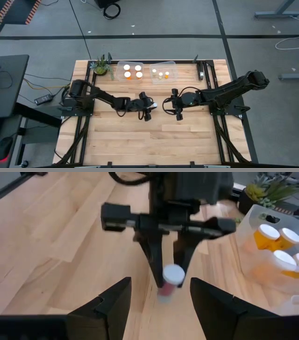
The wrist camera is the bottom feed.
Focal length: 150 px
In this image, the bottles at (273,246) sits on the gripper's right.
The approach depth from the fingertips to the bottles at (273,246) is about 24.4 centimeters.
